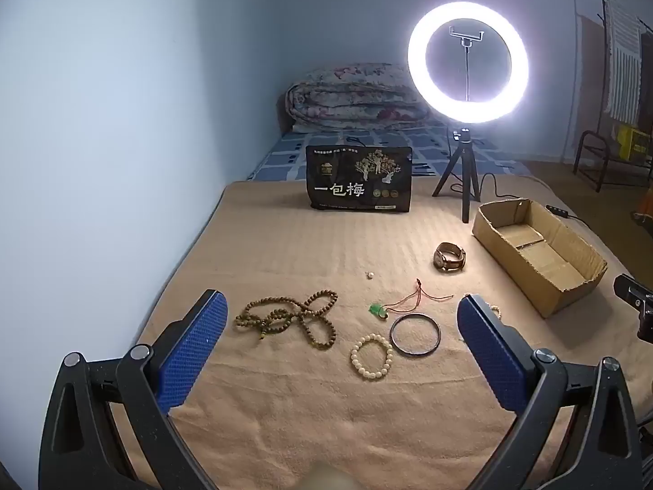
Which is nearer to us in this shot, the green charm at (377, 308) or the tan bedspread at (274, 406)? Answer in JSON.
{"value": "tan bedspread"}
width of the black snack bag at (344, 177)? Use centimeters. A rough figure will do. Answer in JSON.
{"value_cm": 14}
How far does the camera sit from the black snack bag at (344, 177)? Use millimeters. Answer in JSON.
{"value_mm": 621}
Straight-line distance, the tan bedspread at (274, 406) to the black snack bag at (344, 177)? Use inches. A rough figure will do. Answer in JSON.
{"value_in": 19}
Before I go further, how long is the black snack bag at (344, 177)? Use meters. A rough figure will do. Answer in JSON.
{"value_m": 0.24}
